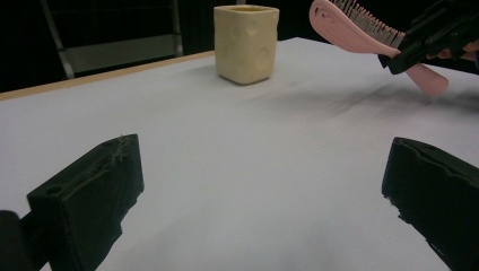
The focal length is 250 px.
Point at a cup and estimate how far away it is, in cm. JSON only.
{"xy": [245, 22], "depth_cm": 34.4}
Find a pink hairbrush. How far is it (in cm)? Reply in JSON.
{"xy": [345, 24], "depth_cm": 27.9}
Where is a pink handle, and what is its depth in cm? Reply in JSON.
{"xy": [432, 81], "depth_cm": 33.1}
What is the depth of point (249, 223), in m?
0.181
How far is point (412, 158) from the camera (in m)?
0.075
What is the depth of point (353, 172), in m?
0.231
